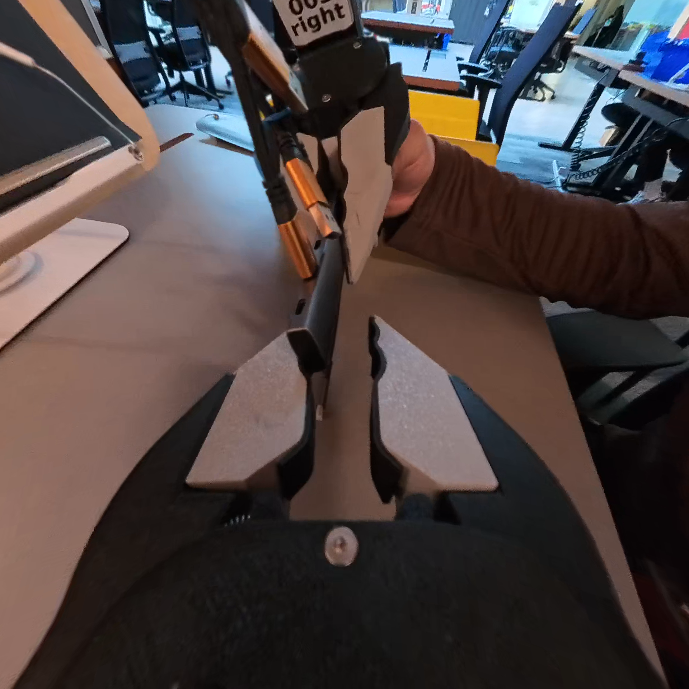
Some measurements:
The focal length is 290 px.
The z-distance from the camera to the tabletop seen at (149, 317) is 25.8 centimetres.
The estimated distance from the tabletop seen at (149, 317) to point (332, 403) is 18.4 centimetres.
From point (677, 308) to point (476, 236) it is 21.9 centimetres.
From the lens, point (677, 308) is about 29.2 centimetres away.
The distance of point (319, 174) from point (674, 625) is about 42.3 centimetres.
As the crow flies, point (435, 18) to point (559, 447) is 362.2 centimetres.
Of point (559, 447) and point (476, 236), the more remote from the camera is point (476, 236).
Along the camera's viewing axis, point (319, 174) is 16.3 centimetres out.
